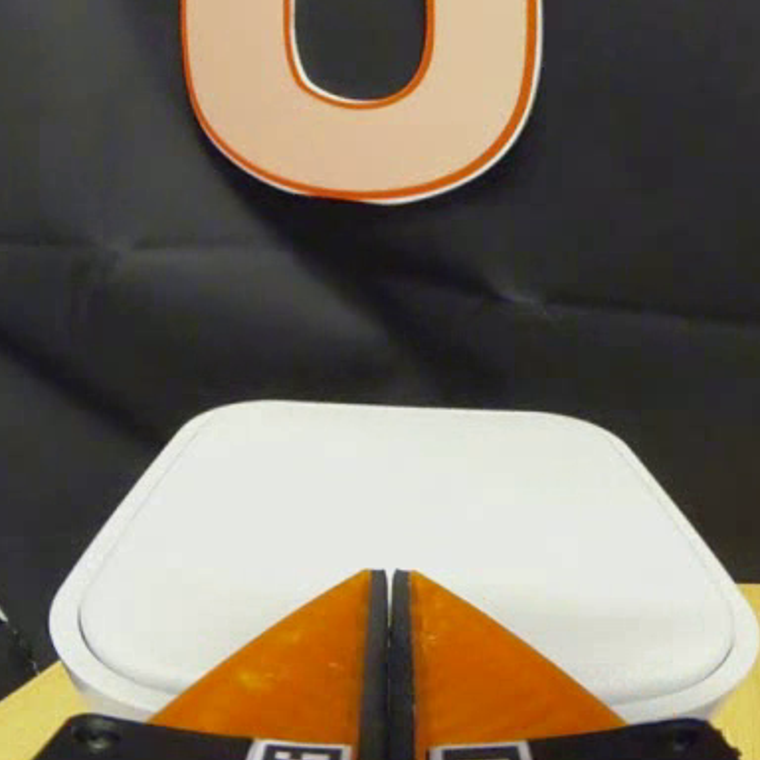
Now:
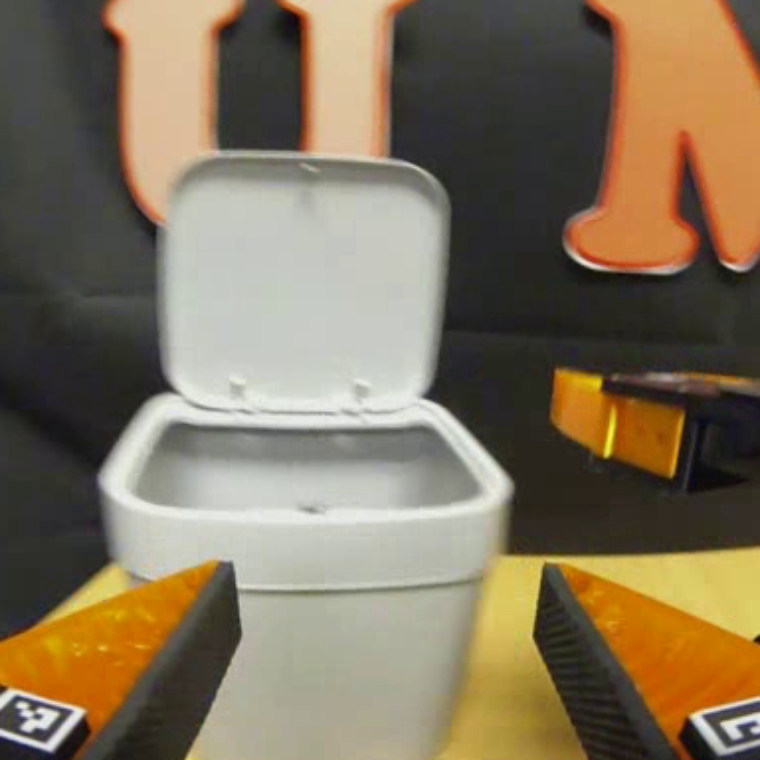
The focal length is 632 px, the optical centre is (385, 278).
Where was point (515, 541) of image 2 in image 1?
hidden
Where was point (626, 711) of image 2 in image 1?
on the gripper
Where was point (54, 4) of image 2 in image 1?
out of view
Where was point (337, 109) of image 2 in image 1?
out of view
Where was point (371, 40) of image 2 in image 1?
out of view
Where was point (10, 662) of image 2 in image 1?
on the gripper
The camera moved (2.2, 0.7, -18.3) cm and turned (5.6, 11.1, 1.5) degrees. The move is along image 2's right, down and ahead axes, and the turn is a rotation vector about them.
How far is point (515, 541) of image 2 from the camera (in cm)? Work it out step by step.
Same point in image 1: hidden, so can't triangulate
Depth by eye ~ 65.1 cm
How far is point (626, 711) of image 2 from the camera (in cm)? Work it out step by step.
Same point in image 1: it moves with the camera, so can't triangulate
Depth by eye ~ 7.2 cm
